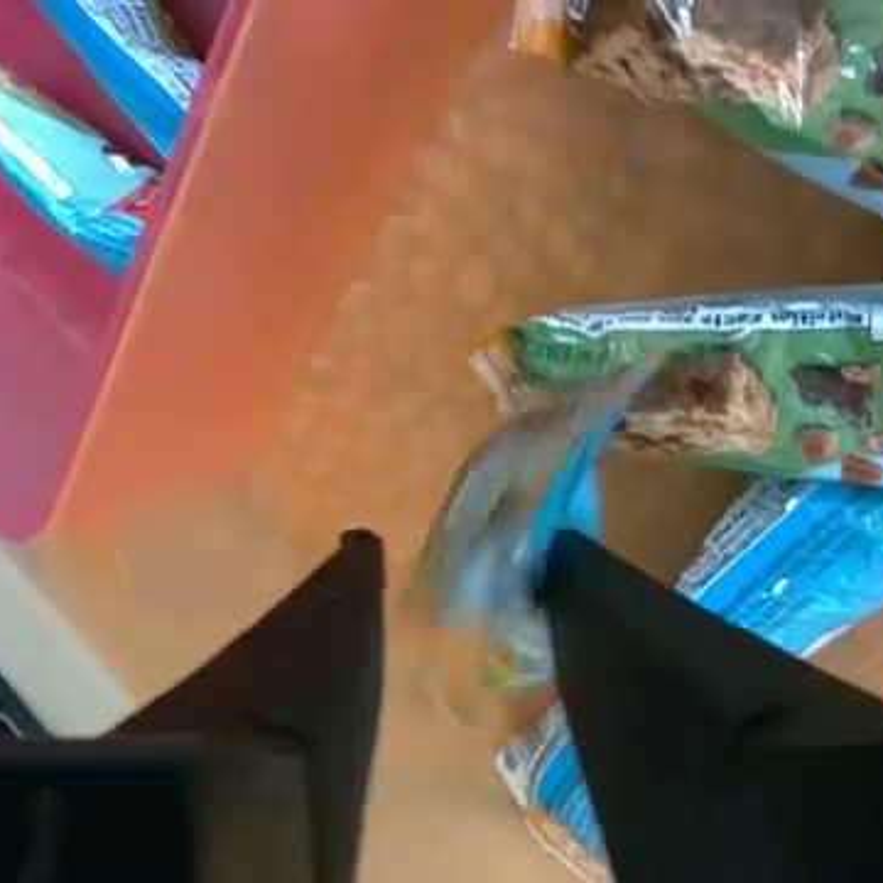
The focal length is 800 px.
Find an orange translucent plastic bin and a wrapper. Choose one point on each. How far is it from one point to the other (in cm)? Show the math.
Orange translucent plastic bin: at (3, 310), depth: about 26.8 cm
Wrapper: at (79, 182), depth: about 22.3 cm
Offset in the image plane: about 5.2 cm
Depth offset = 26.8 - 22.3 = 4.5 cm
Total distance = sqrt(offset in the image plane^2 + depth offset^2) = sqrt(5.2^2 + 4.5^2) = 6.9 cm
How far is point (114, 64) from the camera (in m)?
0.202
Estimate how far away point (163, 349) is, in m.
0.174
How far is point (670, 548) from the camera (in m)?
0.186
